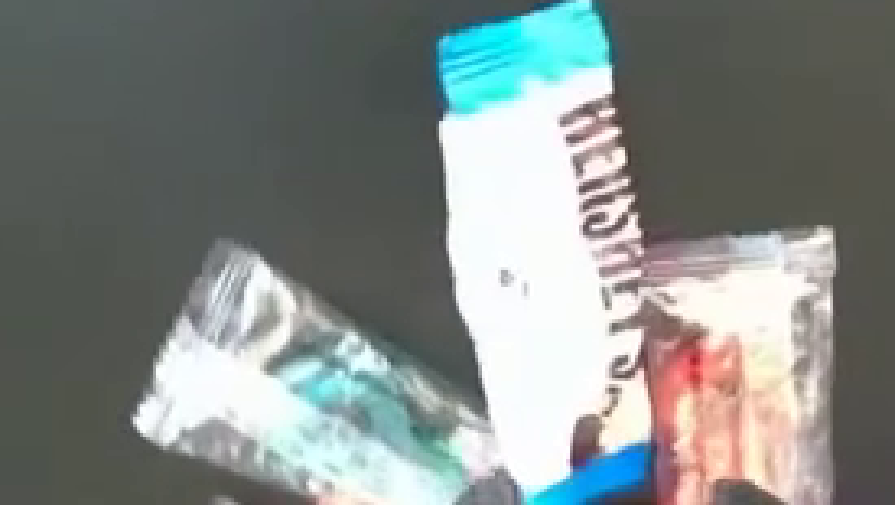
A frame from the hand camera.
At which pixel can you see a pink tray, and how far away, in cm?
Not in the image.
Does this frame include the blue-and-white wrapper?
Yes.
